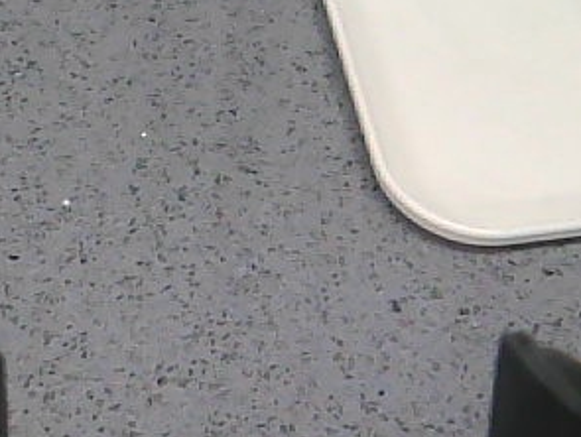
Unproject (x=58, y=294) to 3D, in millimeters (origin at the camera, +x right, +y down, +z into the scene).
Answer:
(-69, 22, 283)

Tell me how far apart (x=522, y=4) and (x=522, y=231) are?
0.351 feet

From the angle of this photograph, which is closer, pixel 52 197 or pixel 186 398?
pixel 186 398

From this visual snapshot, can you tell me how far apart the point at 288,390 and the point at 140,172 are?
0.285 feet

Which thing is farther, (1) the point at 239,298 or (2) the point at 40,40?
(2) the point at 40,40

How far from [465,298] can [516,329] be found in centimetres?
1.7

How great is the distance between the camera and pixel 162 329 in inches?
11.02

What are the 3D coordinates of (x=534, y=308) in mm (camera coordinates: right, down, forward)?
(73, 27, 296)

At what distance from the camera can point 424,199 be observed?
31.2cm

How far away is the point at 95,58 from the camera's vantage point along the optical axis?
13.14 inches

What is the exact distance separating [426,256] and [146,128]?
0.101 m

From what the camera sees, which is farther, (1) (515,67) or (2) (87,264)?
(1) (515,67)

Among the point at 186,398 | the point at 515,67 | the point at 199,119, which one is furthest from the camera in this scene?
the point at 515,67

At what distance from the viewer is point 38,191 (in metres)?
0.302

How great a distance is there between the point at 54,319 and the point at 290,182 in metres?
0.087

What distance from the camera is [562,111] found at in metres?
0.338

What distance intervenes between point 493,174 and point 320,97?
0.209 ft

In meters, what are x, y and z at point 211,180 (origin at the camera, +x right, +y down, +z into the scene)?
(-0.025, -0.012, 0.310)

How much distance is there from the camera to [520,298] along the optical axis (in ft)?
0.975

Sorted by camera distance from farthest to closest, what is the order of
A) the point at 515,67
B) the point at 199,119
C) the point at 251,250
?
1. the point at 515,67
2. the point at 199,119
3. the point at 251,250

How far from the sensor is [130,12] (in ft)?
1.138

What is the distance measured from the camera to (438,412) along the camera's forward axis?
27.5 centimetres

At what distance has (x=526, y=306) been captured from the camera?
296 mm
